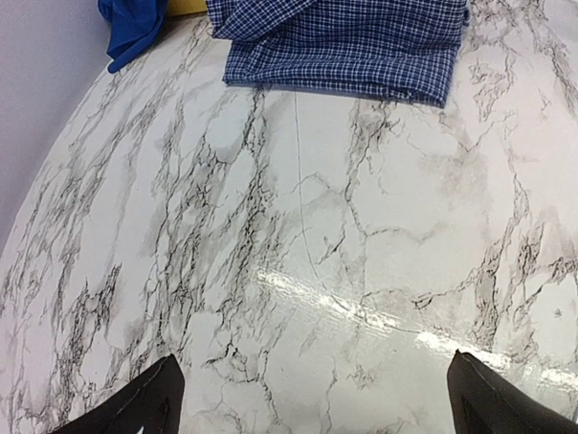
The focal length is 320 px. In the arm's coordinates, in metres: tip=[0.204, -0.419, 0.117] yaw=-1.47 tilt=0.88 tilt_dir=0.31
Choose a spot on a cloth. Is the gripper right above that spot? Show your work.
Cloth: at (379, 35)
Spot straight below the gripper: (356, 362)
Error right in the picture ≈ 0.043 m
Error up in the picture ≈ 0.249 m
Picture right, in the arm's axes = (cos(yaw), sin(yaw)) = (cos(-1.47), sin(-1.47)) = (0.101, -0.995)
Picture up, in the arm's axes = (-sin(yaw), cos(yaw)) = (0.995, 0.101)
Move = error right * picture right + error up * picture up = 0.043 * (0.101, -0.995) + 0.249 * (0.995, 0.101) = (0.252, -0.018) m
Target = tip + move = (0.204, -0.419) + (0.252, -0.018) = (0.456, -0.437) m
Distance to move = sqrt(0.252^2 + (-0.018)^2) = 0.253 m
Lined up (within 0.02 m)? 0.253 >= 0.02, so no
